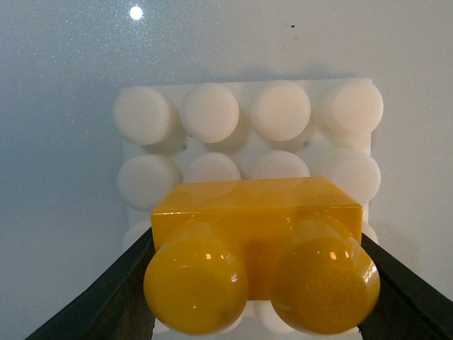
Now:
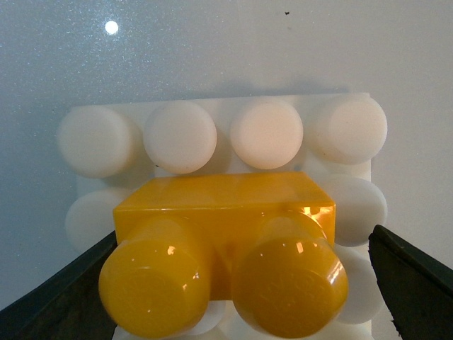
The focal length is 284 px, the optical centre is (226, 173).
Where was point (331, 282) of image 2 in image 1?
moved
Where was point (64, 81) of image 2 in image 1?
[110, 63]
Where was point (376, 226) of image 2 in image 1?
on the gripper
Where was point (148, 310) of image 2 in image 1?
moved
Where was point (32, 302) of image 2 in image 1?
on the gripper
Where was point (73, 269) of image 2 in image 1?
on the gripper
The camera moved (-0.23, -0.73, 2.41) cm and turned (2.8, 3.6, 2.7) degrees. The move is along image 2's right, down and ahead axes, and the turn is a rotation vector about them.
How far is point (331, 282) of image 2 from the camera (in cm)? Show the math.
Same point in image 1: it moved, so can't triangulate
Depth by eye: about 6.0 cm
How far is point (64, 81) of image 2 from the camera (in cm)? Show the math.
Same point in image 1: (110, 63)
Lens distortion: small
Without the rotation = (110, 63) rotated by (-2.8, -3.6, -2.7) degrees = (86, 82)
Disparity in x = 86 - 64 = 22 px
Pixels from centre = 86 - 226 = -140 px
Depth = (focal length * move right - pixels from centre * move ahead) / disparity = (284 * (-0.23) - (-140) * 2.41) / 22 = (-65.32 - (-337.4)) / 22 = 272.08 / 22 = 12.4 cm
